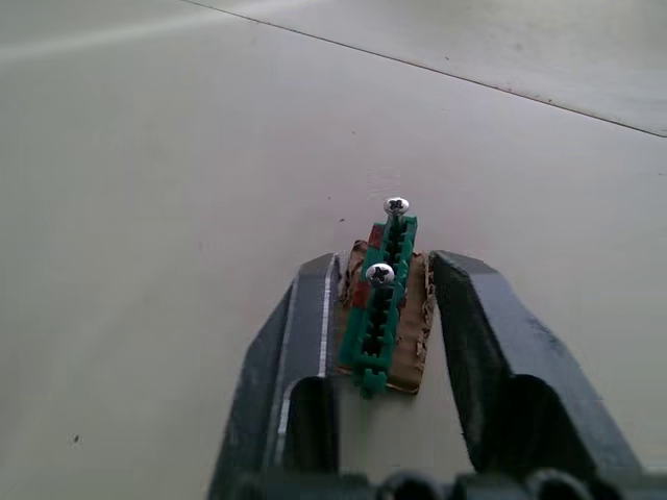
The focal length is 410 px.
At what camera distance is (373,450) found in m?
0.086

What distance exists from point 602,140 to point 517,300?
0.307 ft

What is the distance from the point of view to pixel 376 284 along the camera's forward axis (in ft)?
0.311

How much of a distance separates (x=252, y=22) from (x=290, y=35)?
0.025m

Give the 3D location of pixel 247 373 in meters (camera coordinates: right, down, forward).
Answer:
(-0.013, 0.020, 0.063)

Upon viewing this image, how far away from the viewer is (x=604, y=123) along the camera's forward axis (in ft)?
0.446

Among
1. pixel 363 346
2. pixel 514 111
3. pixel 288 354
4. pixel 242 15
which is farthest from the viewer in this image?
pixel 242 15

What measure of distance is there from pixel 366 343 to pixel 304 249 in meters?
0.036

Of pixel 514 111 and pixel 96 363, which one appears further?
pixel 514 111

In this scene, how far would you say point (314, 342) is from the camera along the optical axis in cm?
6.4

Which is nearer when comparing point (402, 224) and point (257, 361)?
point (257, 361)

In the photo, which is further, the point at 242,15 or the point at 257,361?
the point at 242,15

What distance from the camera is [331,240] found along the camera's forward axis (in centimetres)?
11.7

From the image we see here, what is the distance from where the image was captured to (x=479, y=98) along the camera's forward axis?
14.9 centimetres

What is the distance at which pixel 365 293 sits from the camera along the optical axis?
100mm

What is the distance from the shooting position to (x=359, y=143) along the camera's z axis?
0.447ft

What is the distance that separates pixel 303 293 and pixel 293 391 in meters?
0.023

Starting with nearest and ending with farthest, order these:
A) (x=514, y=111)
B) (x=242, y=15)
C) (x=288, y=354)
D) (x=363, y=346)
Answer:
(x=288, y=354), (x=363, y=346), (x=514, y=111), (x=242, y=15)

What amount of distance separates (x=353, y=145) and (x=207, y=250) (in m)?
0.059

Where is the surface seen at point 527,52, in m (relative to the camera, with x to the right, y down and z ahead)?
(0.083, -0.083, 0.172)

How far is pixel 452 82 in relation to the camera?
6.14 inches

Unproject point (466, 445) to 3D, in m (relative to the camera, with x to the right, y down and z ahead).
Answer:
(0.026, 0.038, 0.078)
